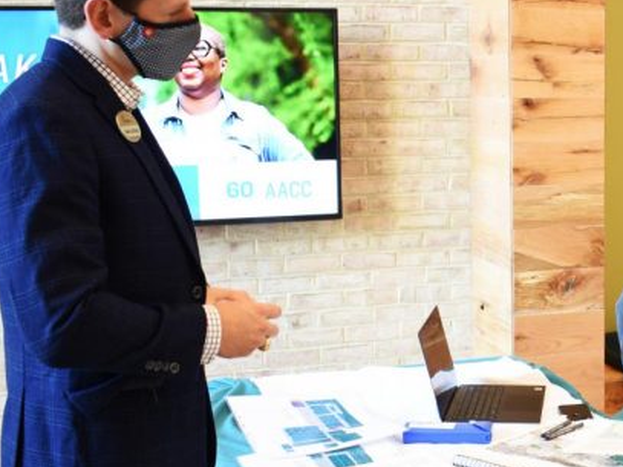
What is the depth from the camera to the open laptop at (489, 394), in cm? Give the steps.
Opposite edges: (418, 331), (540, 421)
Actual span across the view ~ 34.6 cm
Apparent span = sqrt((540 - 418)**2 + (421 - 331)**2) = 152 px
Focal length ~ 1220 px
Depth = focal length * actual span / apparent span = 1220 * 34.6 / 152 = 277.7 cm
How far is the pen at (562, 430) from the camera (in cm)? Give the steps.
Opposite edges: (540, 438), (581, 420)
Actual span across the view ~ 9.2 cm
Apparent span = sqrt((581 - 540)**2 + (438 - 420)**2) = 45 px
Depth = focal length * actual span / apparent span = 1220 * 9.2 / 45 = 249.4 cm
